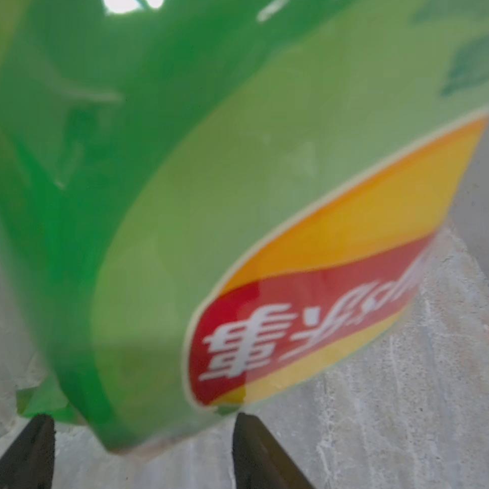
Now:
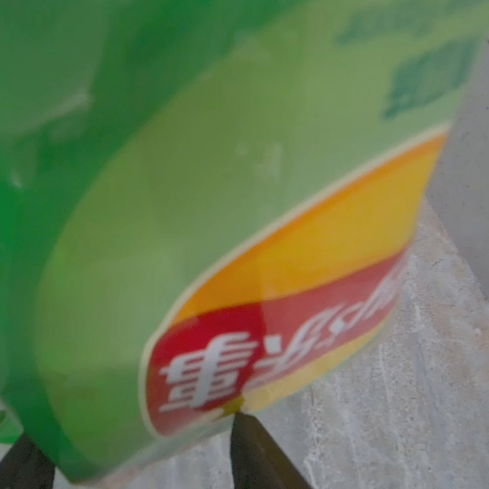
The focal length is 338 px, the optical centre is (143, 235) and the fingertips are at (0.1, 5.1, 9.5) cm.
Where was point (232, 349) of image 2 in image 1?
[272, 320]
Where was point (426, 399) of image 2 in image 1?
[435, 391]
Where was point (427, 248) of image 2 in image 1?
[438, 244]
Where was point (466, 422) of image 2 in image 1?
[473, 415]
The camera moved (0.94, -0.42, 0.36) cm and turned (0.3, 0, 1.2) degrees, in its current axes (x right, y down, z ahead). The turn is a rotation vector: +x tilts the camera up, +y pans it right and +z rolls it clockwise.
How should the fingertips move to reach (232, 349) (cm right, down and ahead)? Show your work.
Same point in image 1: (272, 320)
Lens distortion: small
Without the rotation = (272, 320) rotated by (-0.3, 0, -1.2) degrees = (274, 319)
Parallax in x = 274 - 232 = 42 px
Pixels from centre = 274 - 143 = 131 px
Depth = (focal length × move right - pixels from centre × move ahead) / parallax = (338 × 0.94 - 131 × 0.36) / 42 = (317.72 - 47.16) / 42 = 270.56 / 42 = 6.4 cm
Right of the camera ≈ 1.7 cm
Down from the camera ≈ 2.0 cm
From the fingertips = (right, down, depth) - fingertips = (1.7, 2.0, 6.4) - (0.1, 5.1, 9.5) = (1.6, -3.1, -3.1) cm
Between the fingers? no
